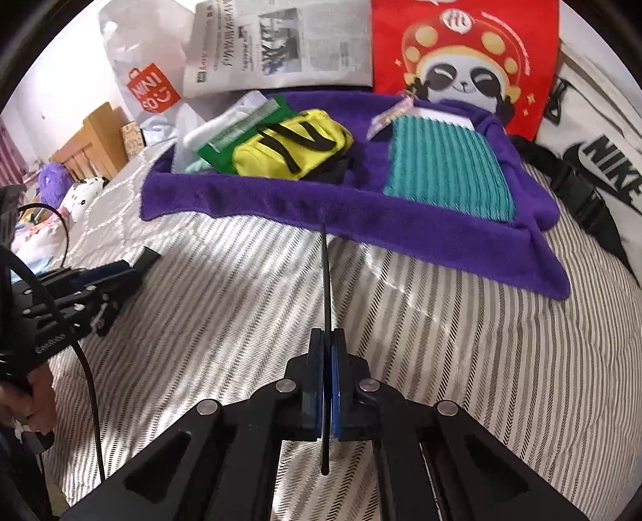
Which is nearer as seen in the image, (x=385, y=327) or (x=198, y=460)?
(x=198, y=460)

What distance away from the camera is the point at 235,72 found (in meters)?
0.271

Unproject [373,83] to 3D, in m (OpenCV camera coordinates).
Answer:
(0.067, -0.233, 0.263)

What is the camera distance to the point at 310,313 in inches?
5.57

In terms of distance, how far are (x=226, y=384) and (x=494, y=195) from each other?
0.196m

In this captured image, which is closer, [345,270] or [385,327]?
[385,327]

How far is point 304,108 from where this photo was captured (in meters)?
0.290

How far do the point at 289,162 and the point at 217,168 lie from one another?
6.6cm

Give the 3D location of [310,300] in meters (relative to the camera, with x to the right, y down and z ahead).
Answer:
(-0.006, 0.024, 0.146)

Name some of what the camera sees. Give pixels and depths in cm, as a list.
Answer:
- edge-on black strap (326,280): 14.1 cm
- towel (363,214): 14.8 cm

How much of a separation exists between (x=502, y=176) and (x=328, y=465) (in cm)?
20.6

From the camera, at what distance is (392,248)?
15.7 centimetres

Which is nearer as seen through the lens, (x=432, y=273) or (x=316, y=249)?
(x=432, y=273)

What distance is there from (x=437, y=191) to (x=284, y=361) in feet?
0.438

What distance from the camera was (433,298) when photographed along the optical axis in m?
0.136

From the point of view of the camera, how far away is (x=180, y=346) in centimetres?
13.6

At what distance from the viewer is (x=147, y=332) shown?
144mm

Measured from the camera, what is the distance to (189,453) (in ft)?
0.141
